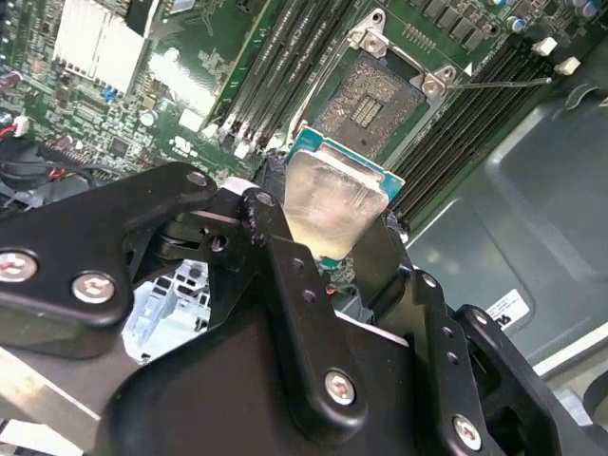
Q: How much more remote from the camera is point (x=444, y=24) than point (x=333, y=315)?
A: 5.3 in
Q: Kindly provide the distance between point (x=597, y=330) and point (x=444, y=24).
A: 6.8 in
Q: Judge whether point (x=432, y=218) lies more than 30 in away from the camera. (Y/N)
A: N
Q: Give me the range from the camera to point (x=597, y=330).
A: 5.7 in
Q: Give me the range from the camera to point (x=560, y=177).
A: 8.2 in
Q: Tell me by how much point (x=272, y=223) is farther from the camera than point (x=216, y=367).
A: 1.6 in
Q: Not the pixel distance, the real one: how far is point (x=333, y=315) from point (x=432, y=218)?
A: 9.1 in
